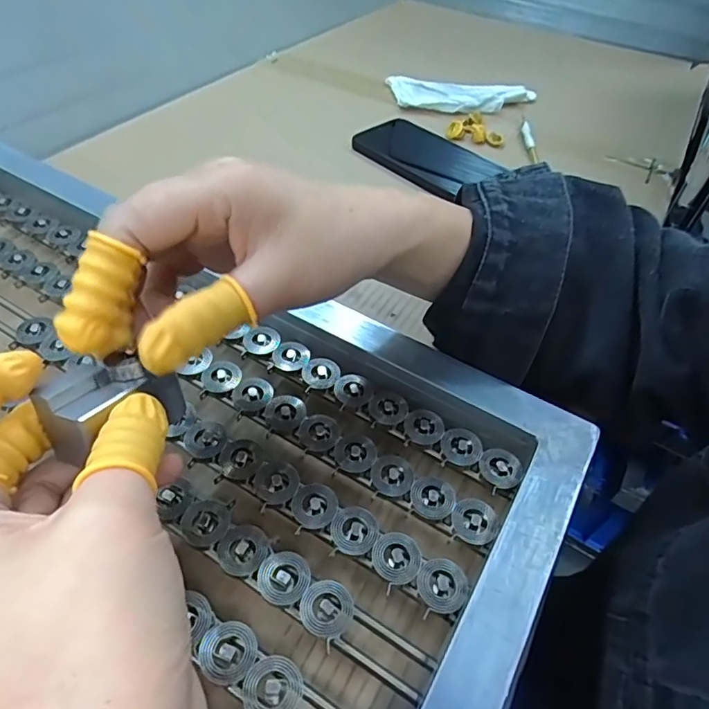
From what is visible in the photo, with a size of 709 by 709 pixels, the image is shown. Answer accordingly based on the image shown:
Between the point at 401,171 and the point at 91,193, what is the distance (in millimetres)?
273

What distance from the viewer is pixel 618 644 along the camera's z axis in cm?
25.9

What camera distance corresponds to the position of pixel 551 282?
265 mm

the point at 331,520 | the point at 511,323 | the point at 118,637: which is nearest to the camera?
the point at 118,637

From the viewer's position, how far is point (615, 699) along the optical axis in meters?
0.252

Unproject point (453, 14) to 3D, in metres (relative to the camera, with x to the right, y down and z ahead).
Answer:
(0.166, -0.574, 0.869)

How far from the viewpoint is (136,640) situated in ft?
0.383

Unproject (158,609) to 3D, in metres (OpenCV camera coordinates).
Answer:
(-0.047, 0.061, 0.123)

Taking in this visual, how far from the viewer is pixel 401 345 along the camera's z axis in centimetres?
29.7

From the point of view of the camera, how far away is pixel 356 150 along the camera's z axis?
0.520 m

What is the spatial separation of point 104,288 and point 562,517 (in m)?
0.213

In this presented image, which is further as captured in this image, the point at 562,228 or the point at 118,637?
the point at 562,228

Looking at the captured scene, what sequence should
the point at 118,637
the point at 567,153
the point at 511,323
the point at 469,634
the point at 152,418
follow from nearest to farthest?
the point at 118,637, the point at 152,418, the point at 469,634, the point at 511,323, the point at 567,153

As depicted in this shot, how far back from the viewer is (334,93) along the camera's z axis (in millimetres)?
632

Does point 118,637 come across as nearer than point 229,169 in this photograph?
Yes

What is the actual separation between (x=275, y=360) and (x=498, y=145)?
389 mm

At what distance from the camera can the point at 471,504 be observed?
24.7 centimetres

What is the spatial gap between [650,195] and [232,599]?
0.527 m

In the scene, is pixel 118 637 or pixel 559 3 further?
pixel 559 3

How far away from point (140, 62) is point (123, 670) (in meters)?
1.547

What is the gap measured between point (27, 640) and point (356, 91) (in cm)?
63.6

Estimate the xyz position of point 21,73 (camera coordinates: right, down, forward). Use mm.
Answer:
(-826, -695, 1277)

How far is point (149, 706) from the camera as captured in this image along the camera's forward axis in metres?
0.114
